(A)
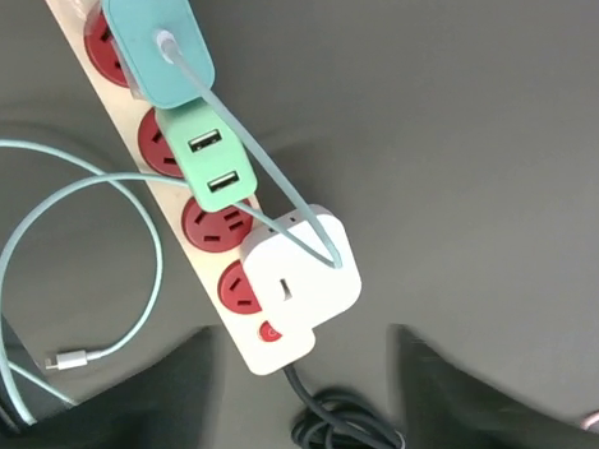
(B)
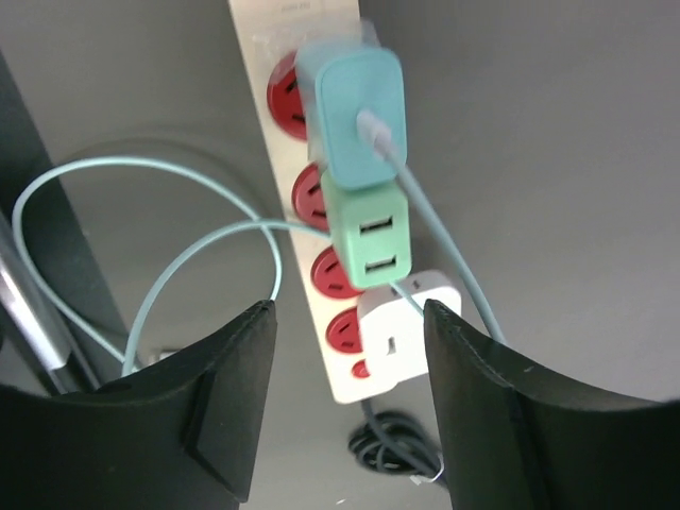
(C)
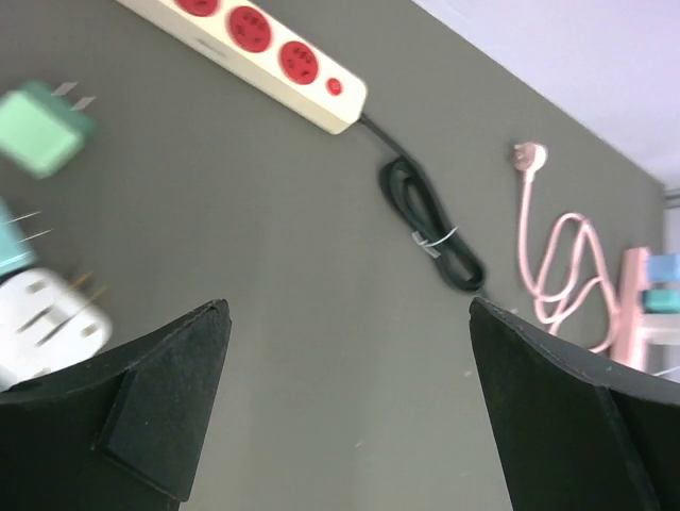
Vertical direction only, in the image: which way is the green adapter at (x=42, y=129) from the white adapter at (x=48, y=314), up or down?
Up.
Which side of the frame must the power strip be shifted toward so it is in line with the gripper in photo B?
Right.
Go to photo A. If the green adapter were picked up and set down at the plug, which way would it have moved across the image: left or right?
Right.
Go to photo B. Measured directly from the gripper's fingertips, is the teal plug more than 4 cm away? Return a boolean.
True
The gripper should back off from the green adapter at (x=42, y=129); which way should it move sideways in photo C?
Right.
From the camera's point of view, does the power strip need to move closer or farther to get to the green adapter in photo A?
Closer.
